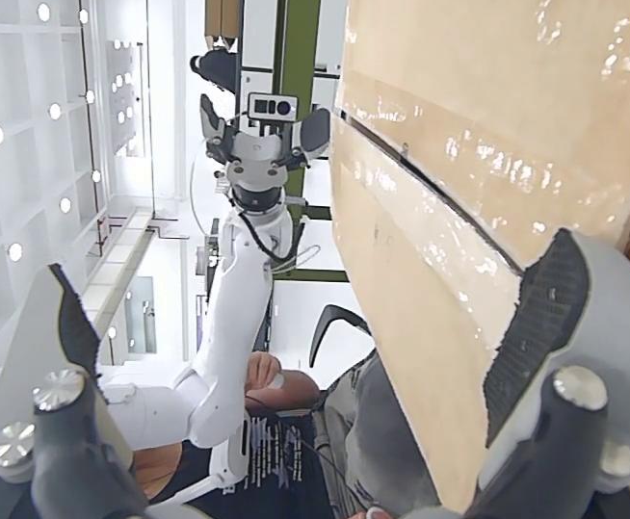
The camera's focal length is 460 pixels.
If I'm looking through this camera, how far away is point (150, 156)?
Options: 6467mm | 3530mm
6467mm

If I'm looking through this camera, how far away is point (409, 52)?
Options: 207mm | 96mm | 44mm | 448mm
207mm

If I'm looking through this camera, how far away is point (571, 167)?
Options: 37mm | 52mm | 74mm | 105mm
105mm

